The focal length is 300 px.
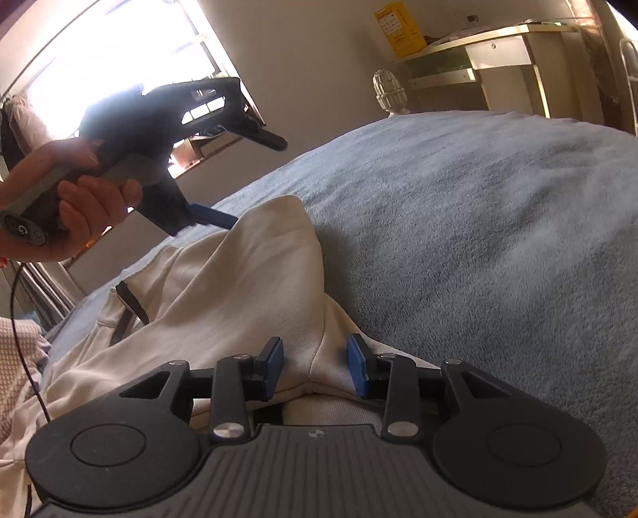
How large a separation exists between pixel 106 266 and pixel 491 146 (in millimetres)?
1729

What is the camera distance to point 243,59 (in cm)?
109.2

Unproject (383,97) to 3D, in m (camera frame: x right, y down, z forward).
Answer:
(0.186, -0.496, 0.718)

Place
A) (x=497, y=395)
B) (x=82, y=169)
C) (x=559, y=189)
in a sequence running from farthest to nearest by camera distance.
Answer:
(x=559, y=189)
(x=82, y=169)
(x=497, y=395)

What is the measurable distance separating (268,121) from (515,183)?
1.284m

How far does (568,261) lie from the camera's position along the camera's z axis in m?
0.120

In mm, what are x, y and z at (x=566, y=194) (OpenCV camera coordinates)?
(188, -60, 159)

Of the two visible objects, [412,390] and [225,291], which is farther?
[225,291]

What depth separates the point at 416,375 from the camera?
0.282 feet

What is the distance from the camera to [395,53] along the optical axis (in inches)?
42.66

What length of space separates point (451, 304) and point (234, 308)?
0.495 feet

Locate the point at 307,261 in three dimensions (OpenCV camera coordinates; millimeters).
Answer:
(-6, -8, 206)

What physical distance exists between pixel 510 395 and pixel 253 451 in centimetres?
6.4

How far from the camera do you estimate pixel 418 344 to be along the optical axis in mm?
137

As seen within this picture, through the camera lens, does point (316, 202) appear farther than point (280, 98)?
No

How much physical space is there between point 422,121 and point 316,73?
0.955 m

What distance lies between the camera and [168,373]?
0.270ft

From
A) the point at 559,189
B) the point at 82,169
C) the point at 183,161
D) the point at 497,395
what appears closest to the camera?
the point at 497,395

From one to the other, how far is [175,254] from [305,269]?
0.763 ft

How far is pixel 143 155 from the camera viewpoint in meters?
0.176

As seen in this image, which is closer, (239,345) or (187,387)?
(187,387)

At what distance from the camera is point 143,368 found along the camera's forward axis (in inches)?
8.21

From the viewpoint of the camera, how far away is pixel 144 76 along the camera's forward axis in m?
1.496
